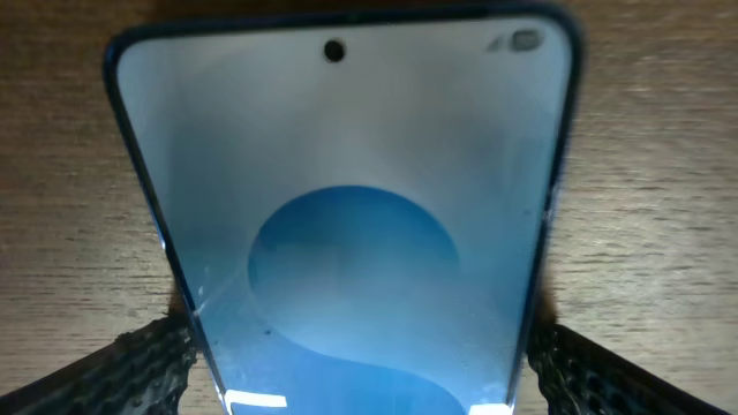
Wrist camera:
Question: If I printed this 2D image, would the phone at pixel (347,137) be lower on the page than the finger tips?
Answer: no

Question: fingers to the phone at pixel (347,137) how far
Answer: around 5.5cm

